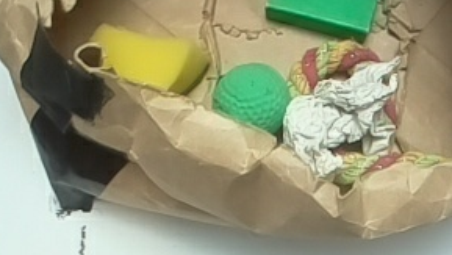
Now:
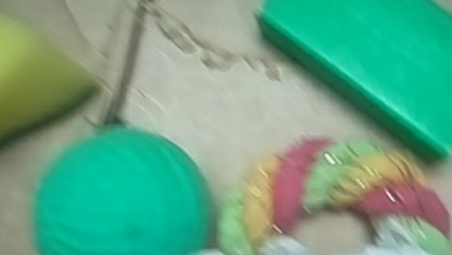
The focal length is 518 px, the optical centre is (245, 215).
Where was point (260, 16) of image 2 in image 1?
[268, 7]
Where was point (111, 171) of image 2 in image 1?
[248, 76]
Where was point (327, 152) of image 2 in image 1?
[320, 50]
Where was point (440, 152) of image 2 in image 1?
[364, 32]
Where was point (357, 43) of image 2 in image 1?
[312, 3]
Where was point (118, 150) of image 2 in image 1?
[246, 70]
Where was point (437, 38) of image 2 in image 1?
out of view
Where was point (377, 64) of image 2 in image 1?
[324, 8]
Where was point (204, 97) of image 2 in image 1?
[254, 52]
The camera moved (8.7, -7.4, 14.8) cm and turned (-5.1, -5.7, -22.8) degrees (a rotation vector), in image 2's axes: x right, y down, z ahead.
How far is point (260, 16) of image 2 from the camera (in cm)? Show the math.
Same point in image 1: (268, 7)
Lens distortion: small
Corrected for the turn = (268, 7) rotated by (5.1, 5.7, 22.8) degrees = (414, -14)
Shift in x = 414 - 260 = 154 px
Pixels from centre = 414 - 245 = 169 px
Depth = (focal length · move right - pixels from centre · move ahead) / shift = (518 · 8.7 - 169 · 14.8) / 154 = (4506.6 - 2501.2) / 154 = 2005.4 / 154 = 13.0 cm
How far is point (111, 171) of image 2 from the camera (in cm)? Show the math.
Same point in image 1: (248, 76)
Lens distortion: small
Corrected for the turn = (248, 76) rotated by (5.1, 5.7, 22.8) degrees = (364, 48)
Shift in x = 364 - 111 = 253 px
Pixels from centre = 364 - 245 = 119 px
Depth = (focal length · move right - pixels from centre · move ahead) / shift = (518 · 8.7 - 119 · 14.8) / 253 = (4506.6 - 1761.2) / 253 = 2745.4 / 253 = 10.9 cm
